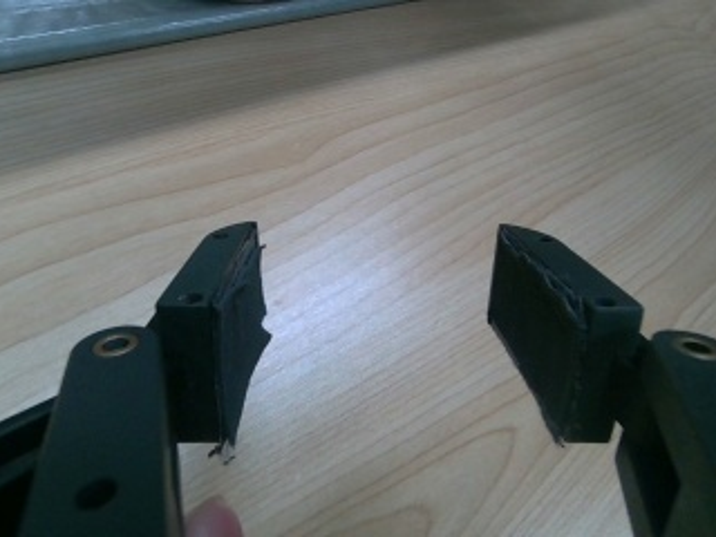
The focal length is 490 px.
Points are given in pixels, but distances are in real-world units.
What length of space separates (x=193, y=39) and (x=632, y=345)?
8.01 inches

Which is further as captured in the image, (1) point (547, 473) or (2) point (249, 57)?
(2) point (249, 57)

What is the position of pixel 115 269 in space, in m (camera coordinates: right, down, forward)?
(-0.073, 0.000, 0.143)

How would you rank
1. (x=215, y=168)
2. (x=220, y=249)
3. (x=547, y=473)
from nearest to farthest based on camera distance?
(x=220, y=249) < (x=547, y=473) < (x=215, y=168)

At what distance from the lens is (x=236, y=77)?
0.200 meters

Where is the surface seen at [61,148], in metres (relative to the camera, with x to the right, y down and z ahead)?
(-0.099, -0.040, 0.158)

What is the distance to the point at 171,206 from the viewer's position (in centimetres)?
16.0

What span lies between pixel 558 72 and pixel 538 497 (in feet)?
0.762

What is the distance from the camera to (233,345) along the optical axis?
8.7cm

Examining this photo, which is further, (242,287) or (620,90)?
(620,90)

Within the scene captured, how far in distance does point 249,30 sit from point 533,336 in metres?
0.193

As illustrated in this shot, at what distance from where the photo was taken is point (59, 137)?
160 millimetres

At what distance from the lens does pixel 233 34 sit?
212 millimetres

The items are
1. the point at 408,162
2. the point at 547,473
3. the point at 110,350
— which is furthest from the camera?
the point at 408,162

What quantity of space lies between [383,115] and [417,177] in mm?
36

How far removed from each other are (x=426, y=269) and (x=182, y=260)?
8.5cm

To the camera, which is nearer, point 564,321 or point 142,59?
point 564,321

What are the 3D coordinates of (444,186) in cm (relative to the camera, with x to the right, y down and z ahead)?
(3.6, -3.4, 20.4)

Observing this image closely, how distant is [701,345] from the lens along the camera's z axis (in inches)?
2.80

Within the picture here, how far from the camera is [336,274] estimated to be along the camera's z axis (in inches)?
6.55

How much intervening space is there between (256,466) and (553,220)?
0.522 ft

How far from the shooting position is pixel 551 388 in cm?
8.6

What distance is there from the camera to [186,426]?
8.2 cm
